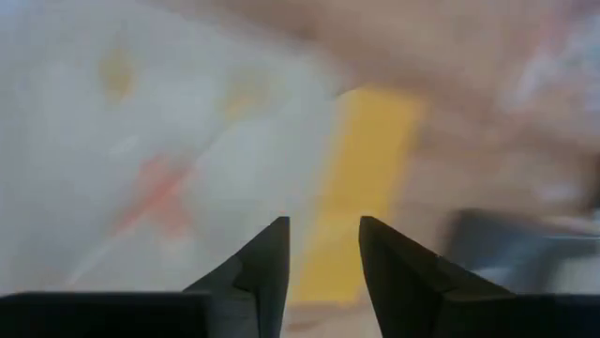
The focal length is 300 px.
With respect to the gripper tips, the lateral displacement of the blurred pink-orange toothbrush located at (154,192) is 0.105 meters to the left.
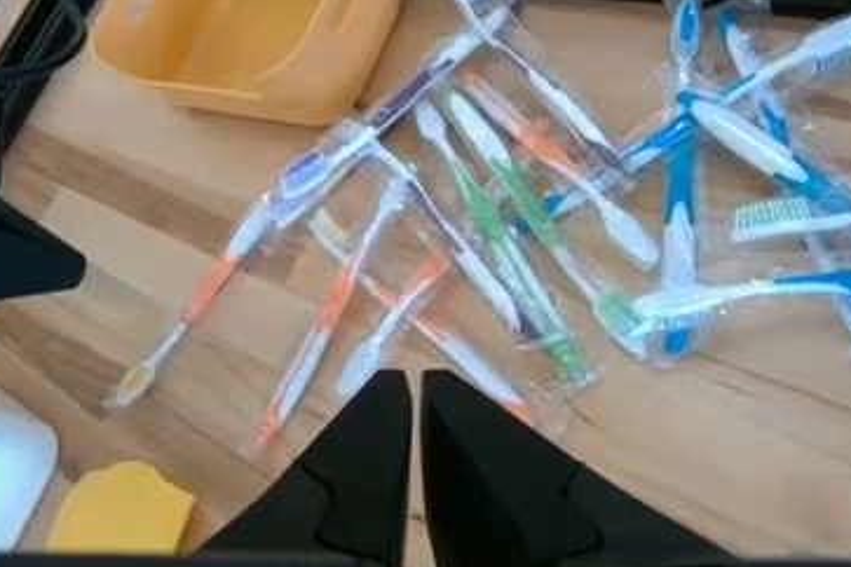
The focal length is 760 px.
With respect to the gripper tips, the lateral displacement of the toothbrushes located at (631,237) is 0.123 meters to the right.
